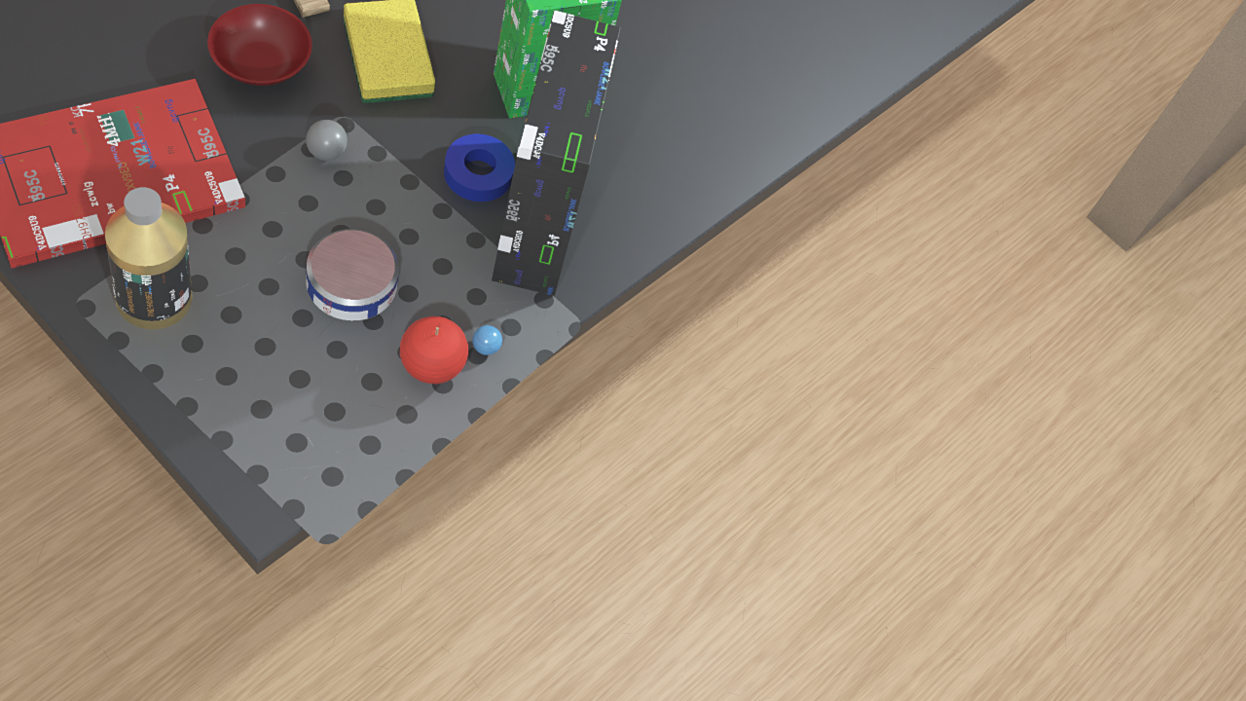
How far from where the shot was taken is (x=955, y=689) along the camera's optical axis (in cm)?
229.1

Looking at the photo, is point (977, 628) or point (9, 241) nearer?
point (9, 241)

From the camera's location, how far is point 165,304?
1.49 metres

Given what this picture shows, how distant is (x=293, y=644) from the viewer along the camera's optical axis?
2159 mm

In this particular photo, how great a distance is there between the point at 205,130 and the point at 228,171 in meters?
0.05

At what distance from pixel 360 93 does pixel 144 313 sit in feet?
1.12

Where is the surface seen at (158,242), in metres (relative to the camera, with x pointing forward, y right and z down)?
(1.426, -0.396, -0.092)

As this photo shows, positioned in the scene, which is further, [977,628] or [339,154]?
[977,628]

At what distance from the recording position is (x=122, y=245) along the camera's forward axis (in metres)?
1.42

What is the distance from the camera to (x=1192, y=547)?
97.37 inches

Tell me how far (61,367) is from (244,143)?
801 millimetres

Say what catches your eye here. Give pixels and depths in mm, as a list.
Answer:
- ball (326, 139): 1615 mm

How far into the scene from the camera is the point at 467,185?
5.376 feet

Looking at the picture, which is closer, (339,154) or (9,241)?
(9,241)

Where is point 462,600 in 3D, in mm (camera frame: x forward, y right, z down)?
(2230, -214, 333)

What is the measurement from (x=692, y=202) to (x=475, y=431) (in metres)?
0.76

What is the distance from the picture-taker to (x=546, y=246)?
1546 millimetres

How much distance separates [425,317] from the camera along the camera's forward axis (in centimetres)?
152.1
